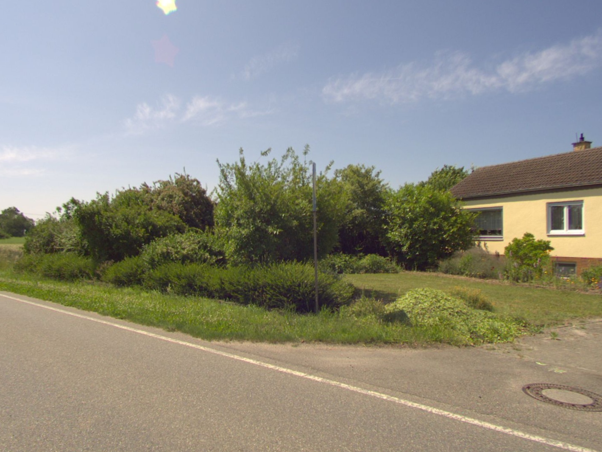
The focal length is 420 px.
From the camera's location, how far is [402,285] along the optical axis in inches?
537

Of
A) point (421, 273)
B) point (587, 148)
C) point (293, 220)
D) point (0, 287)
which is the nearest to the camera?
point (293, 220)

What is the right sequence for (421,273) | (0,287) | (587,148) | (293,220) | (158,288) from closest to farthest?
(293,220)
(158,288)
(0,287)
(421,273)
(587,148)

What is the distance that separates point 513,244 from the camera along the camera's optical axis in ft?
67.8

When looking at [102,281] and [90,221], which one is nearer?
[102,281]

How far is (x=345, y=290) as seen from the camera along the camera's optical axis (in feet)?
27.4

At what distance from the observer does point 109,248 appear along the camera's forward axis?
45.5 ft

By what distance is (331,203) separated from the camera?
10.4 meters

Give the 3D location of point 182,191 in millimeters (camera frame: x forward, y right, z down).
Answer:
(17492, -5016, -1407)

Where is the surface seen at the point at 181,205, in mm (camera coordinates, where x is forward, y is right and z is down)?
(16807, -4881, -815)

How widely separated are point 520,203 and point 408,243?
527 centimetres

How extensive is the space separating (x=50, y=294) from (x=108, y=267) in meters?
2.39

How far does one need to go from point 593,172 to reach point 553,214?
2143 millimetres

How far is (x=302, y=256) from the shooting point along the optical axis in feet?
34.8

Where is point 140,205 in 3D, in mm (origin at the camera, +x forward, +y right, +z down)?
(16257, -6386, -807)

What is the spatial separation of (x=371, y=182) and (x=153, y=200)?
37.5 feet

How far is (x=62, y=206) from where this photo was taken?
13.0m

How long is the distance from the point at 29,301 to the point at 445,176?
2789 centimetres

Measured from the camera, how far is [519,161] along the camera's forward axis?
2400 centimetres

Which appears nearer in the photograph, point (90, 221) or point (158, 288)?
point (158, 288)

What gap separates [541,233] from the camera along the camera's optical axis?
19.6 metres

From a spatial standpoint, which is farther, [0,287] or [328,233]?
[0,287]

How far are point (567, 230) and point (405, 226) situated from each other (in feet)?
21.0
